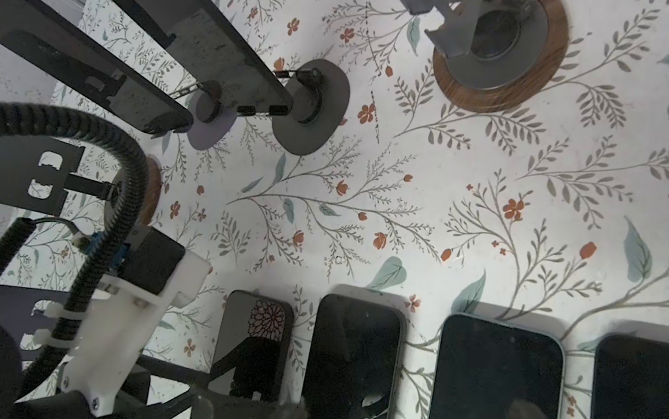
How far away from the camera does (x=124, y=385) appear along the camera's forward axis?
0.244m

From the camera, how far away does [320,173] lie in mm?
325

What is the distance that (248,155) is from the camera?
1.261 ft

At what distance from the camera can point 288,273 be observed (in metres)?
0.322

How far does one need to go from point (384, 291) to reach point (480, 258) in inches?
2.82

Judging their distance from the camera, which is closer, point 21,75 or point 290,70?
point 290,70

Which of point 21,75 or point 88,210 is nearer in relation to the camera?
point 88,210

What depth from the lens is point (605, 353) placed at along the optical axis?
16.9 centimetres

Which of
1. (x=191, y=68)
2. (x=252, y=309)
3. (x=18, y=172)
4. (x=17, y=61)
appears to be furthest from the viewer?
(x=17, y=61)

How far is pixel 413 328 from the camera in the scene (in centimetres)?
24.5

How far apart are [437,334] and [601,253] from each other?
0.107 metres

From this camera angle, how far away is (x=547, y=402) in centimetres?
18.0

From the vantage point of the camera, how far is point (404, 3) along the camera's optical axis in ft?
0.747

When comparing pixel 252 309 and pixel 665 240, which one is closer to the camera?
pixel 665 240

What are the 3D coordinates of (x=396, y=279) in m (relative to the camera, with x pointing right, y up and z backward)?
(0.044, -0.045, -0.260)

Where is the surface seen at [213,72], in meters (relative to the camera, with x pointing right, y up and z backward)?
(-0.078, 0.086, -0.276)

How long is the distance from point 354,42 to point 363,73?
1.38 inches

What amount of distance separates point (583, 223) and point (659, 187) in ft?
0.138

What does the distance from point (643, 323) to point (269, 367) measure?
0.250m

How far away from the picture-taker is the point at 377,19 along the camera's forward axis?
12.82 inches

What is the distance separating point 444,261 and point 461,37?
0.420ft

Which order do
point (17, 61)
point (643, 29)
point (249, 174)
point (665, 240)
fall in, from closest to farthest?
point (665, 240) → point (643, 29) → point (249, 174) → point (17, 61)

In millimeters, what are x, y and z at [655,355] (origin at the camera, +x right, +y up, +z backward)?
(153, -66, -156)
